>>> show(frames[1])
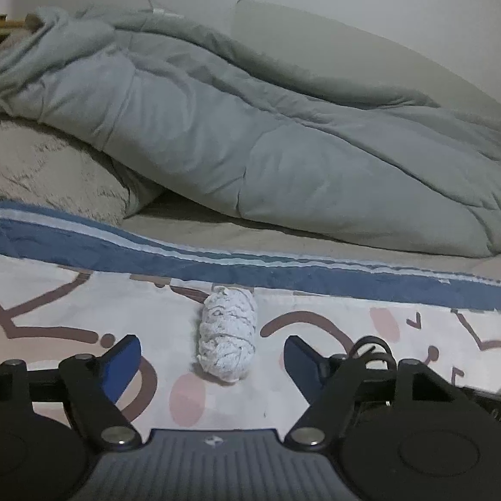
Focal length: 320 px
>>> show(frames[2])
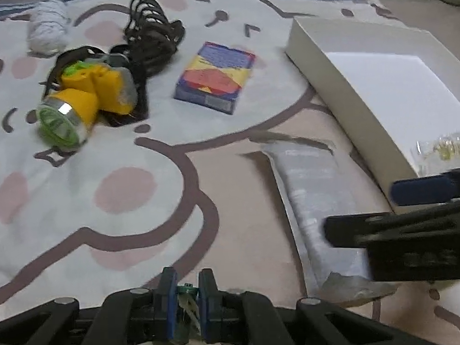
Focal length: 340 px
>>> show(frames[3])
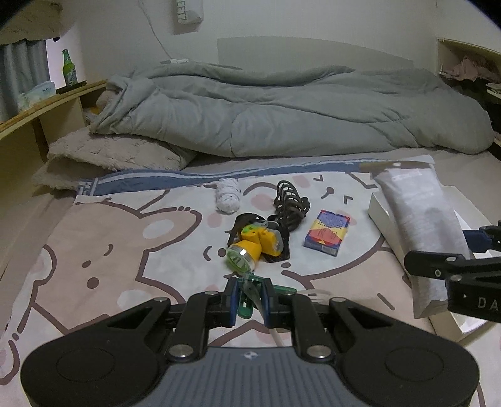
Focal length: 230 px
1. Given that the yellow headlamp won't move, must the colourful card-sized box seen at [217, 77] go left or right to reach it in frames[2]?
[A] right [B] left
[B] left
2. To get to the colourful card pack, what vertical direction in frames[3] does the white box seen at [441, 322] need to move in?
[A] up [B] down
[A] up
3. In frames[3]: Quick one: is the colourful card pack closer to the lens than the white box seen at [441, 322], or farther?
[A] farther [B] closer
[A] farther
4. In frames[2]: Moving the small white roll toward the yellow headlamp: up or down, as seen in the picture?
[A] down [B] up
[A] down
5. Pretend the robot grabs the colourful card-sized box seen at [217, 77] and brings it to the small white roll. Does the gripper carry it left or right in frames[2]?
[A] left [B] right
[A] left
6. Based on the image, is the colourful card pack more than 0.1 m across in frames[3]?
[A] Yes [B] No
[B] No
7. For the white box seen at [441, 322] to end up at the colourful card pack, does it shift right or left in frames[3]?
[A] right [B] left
[B] left
